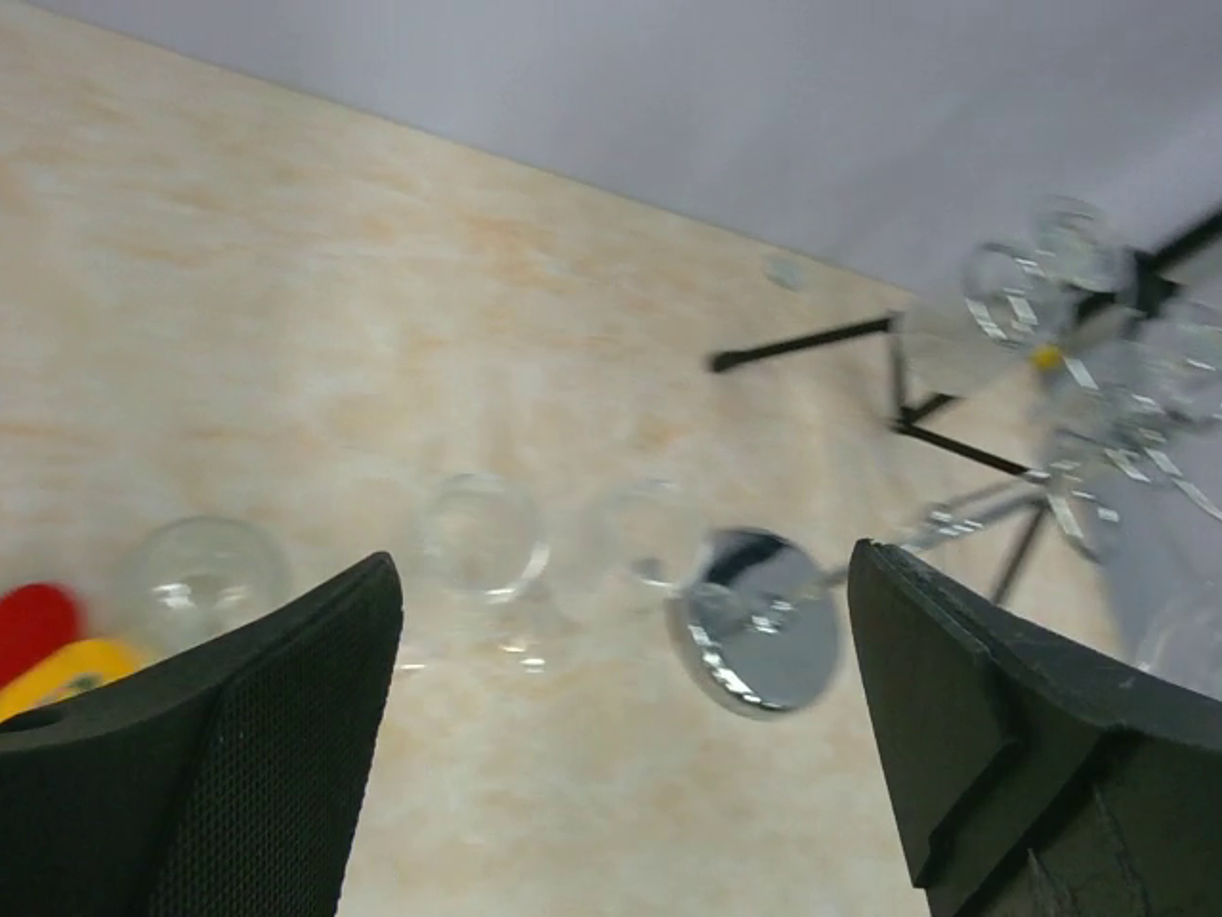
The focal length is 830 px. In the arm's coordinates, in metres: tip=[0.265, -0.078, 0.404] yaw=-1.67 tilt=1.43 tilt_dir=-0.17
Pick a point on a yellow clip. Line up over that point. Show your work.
Yellow clip: pixel (96, 660)
Spot straight below the gripper: (307, 820)
Gap right in the image ≈ -0.118 m
Gap up in the image ≈ 0.061 m
Image right, in the arm's axes = (cos(yaw), sin(yaw)) = (cos(-1.67), sin(-1.67)) = (-0.099, -0.995)
Image up, in the arm's axes = (-sin(yaw), cos(yaw)) = (0.995, -0.099)
Move = gap right * image right + gap up * image up = -0.118 * (-0.099, -0.995) + 0.061 * (0.995, -0.099) = (0.072, 0.111) m
Goal = tip + move = (0.265, -0.078) + (0.072, 0.111) = (0.337, 0.033) m
Distance to move = sqrt(0.072^2 + 0.111^2) = 0.132 m
Already lined up (within 0.02 m)? 0.132 >= 0.02, so no
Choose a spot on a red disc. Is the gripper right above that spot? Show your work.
Red disc: pixel (6, 639)
Spot straight below the gripper: (307, 820)
Gap right in the image ≈ -0.157 m
Gap up in the image ≈ 0.065 m
Image right, in the arm's axes = (cos(yaw), sin(yaw)) = (cos(-1.67), sin(-1.67)) = (-0.099, -0.995)
Image up, in the arm's axes = (-sin(yaw), cos(yaw)) = (0.995, -0.099)
Move = gap right * image right + gap up * image up = -0.157 * (-0.099, -0.995) + 0.065 * (0.995, -0.099) = (0.080, 0.150) m
Goal = tip + move = (0.265, -0.078) + (0.080, 0.150) = (0.345, 0.072) m
Distance to move = sqrt(0.080^2 + 0.150^2) = 0.170 m
Lined up (within 0.02 m)? 0.170 >= 0.02, so no
